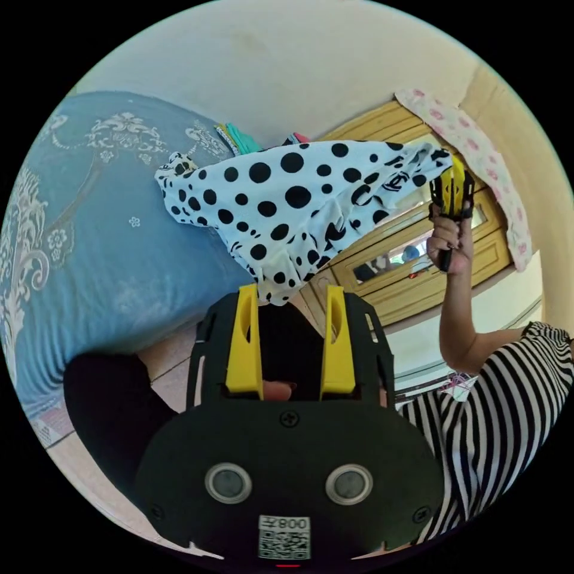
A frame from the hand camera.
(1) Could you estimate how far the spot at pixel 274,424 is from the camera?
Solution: 4.5 centimeters.
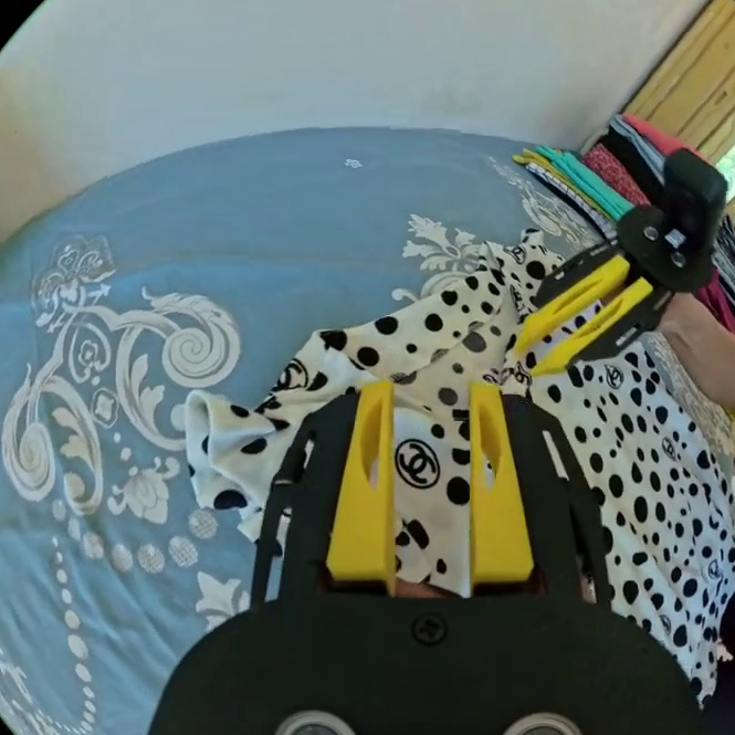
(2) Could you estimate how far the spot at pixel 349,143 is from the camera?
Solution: 36.4 centimeters.
